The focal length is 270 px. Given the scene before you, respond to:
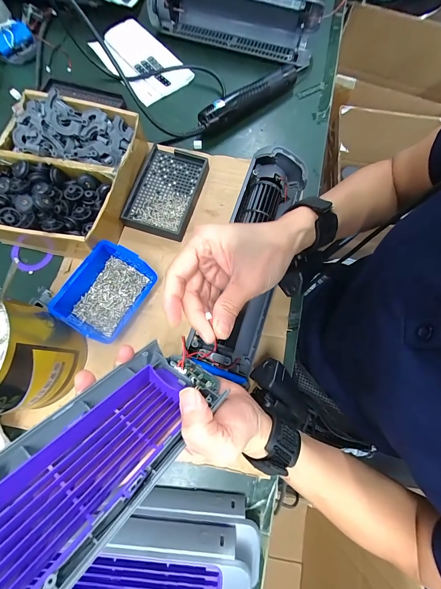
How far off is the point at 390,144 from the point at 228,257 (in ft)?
2.924

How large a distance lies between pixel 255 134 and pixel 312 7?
0.282m

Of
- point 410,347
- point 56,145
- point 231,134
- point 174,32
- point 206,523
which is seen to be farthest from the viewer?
point 174,32

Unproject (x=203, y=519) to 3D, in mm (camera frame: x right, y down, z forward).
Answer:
(-17, 231, 281)

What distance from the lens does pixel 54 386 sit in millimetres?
301

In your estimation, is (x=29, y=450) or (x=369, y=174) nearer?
(x=29, y=450)

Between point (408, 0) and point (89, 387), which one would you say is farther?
point (408, 0)

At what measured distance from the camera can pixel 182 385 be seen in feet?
0.783

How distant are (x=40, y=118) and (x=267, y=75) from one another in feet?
1.216

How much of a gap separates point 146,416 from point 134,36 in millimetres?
676

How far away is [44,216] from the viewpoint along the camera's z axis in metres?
0.329

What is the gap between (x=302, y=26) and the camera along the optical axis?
1.686ft

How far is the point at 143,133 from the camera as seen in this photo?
0.423 metres

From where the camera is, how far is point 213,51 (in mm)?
507

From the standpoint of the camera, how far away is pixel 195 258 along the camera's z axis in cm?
20.9

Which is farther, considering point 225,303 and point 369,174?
point 369,174

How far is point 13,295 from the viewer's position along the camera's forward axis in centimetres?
37.4

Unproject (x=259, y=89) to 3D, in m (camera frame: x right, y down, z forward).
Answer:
(0.068, -0.348, 0.450)

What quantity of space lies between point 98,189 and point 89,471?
12.64 inches

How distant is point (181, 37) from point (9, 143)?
39.3cm

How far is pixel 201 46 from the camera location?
513 millimetres

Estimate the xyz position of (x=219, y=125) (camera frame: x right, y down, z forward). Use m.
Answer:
(-0.002, -0.277, 0.435)

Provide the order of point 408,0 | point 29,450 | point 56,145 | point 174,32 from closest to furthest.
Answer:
point 29,450, point 56,145, point 174,32, point 408,0
